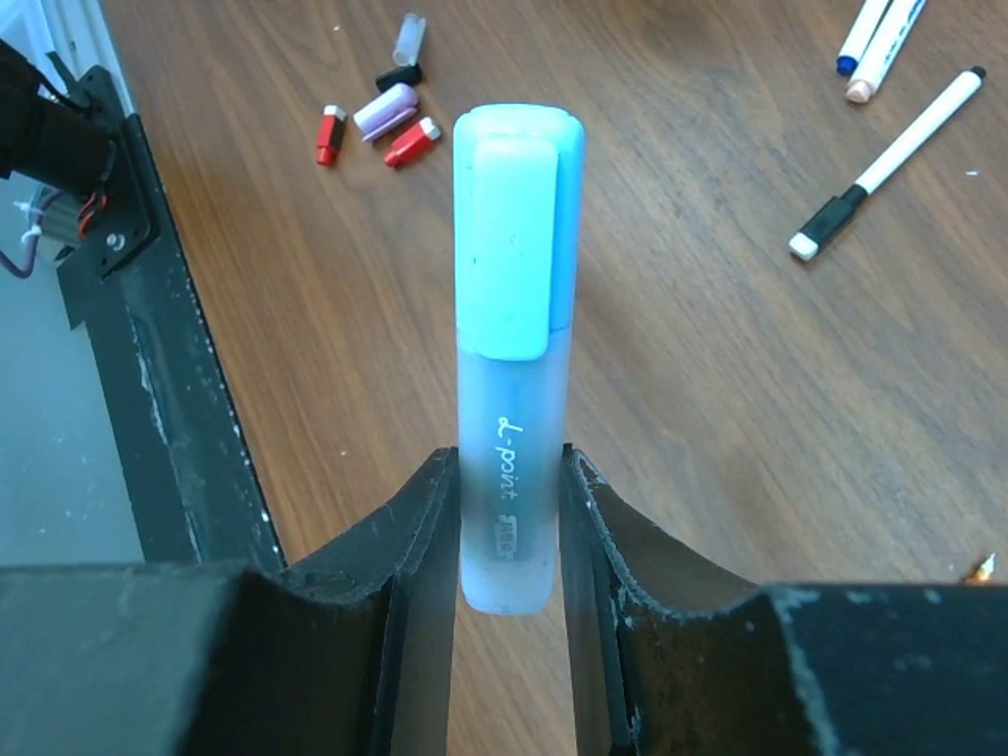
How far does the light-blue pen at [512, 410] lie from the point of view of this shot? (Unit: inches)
5 inches
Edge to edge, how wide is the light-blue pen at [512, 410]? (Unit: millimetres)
23 millimetres
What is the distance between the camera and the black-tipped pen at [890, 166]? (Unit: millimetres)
285 millimetres
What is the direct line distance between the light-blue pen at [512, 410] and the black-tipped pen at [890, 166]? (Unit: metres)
0.26 metres
